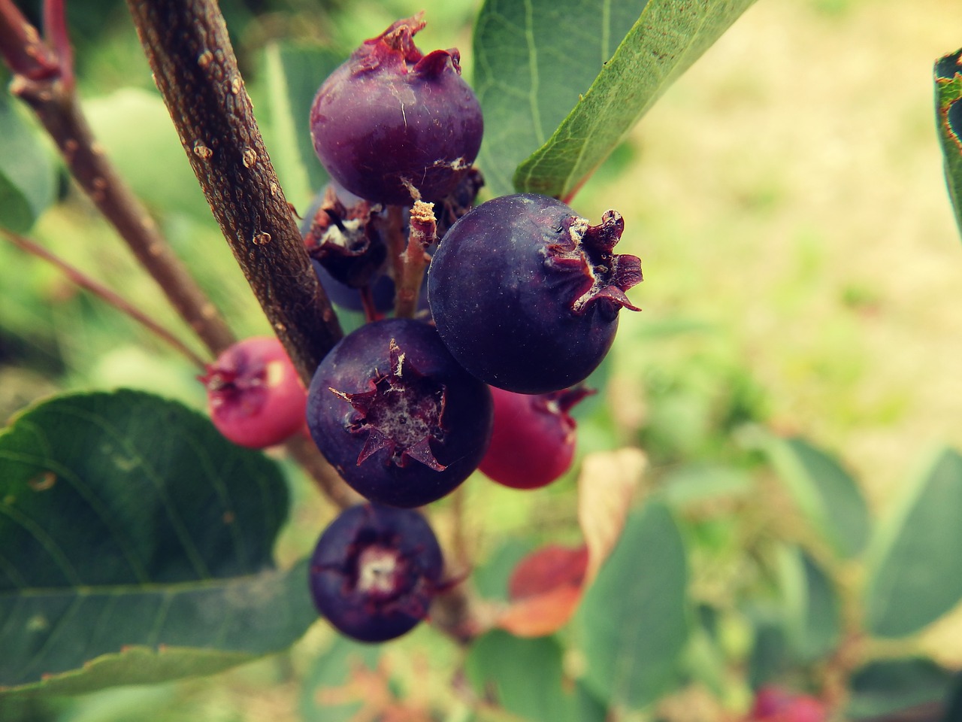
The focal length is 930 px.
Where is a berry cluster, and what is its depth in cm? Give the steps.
Pixel: (445, 338)
Endpoints: (411, 626), (421, 20)
Span in pixels = sqrt((421 - 411)**2 + (626 - 20)**2) = 606 px
Real span ~ 3.3 cm
Distance from the camera = focal length * real span / span in pixels = 930 * 3.3 / 606 = 5.1 cm
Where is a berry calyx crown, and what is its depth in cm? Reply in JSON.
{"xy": [398, 413], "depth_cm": 5.0}
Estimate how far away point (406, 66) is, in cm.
5.2
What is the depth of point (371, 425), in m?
0.050
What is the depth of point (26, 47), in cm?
7.2
